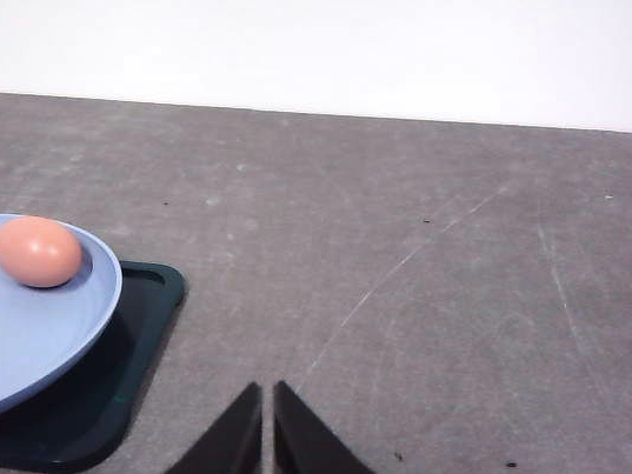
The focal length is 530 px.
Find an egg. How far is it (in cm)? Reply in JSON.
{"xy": [39, 253], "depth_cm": 31.8}
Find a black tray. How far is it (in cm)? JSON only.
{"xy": [68, 427], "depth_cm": 25.6}
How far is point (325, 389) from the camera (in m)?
0.287
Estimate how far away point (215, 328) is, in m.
0.326
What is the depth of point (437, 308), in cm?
35.4
